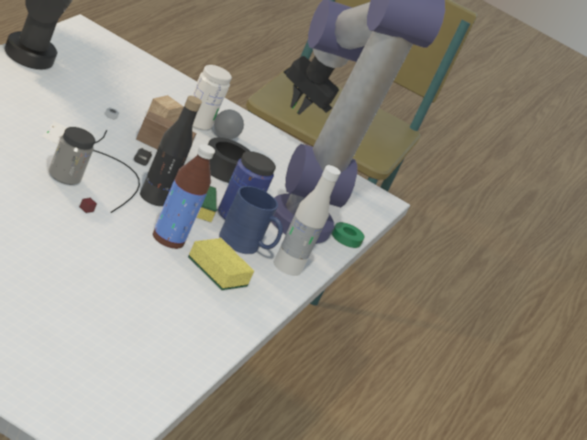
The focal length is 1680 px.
**Question:** What distance separates the cube at (88, 204) from the camera? Tell me briefly.
**Answer:** 316 centimeters or so.

**Question:** Depth reading at the spot at (28, 65)? Tell me briefly.
**Answer:** 360 centimeters.

**Question:** Work out how far the sponge at (221, 264) is from the camera's viewpoint. Answer in a sentence.
**Answer:** The sponge at (221, 264) sits about 313 centimeters away.

**Question:** Quick one: the spot at (455, 364) or the mug at (250, 221), which is farther out from the camera? Tell me briefly.
**Answer:** Probably the spot at (455, 364).

**Question:** Can you tell me whether the spot at (227, 73) or the bottle at (184, 200) is closer to the camera? Tell me briefly.
**Answer:** The bottle at (184, 200), by the look of it.

**Question:** What is the Euclidean distance between the mug at (250, 221) and the spot at (308, 101)? Tell me briefly.
**Answer:** About 48 centimeters, straight-line.

